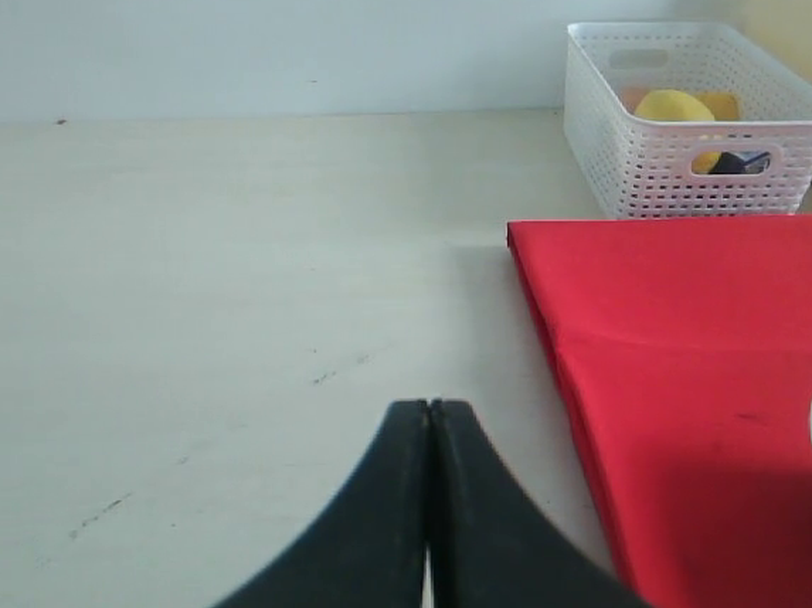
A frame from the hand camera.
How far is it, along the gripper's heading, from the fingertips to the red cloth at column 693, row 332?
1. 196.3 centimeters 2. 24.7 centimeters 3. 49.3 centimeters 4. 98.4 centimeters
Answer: 2.
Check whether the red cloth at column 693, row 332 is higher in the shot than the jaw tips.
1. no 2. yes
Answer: 2.
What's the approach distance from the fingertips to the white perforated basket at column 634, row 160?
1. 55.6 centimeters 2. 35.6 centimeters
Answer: 2.
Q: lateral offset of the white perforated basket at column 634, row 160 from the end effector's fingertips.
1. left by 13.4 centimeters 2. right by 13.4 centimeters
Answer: 2.
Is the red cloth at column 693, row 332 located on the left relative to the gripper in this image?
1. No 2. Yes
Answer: 1.
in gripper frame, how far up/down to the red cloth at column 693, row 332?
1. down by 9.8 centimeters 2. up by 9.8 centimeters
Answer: 1.
